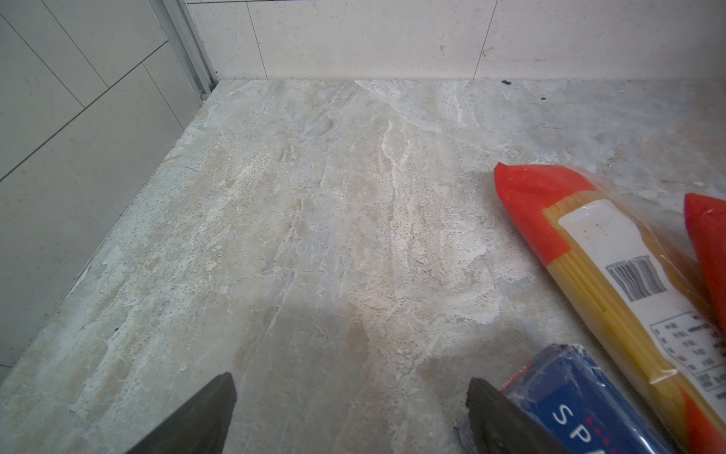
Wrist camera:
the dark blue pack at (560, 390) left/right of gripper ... right
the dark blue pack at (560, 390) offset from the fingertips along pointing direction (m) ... 0.013
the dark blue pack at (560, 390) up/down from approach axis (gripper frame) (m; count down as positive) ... 0.025
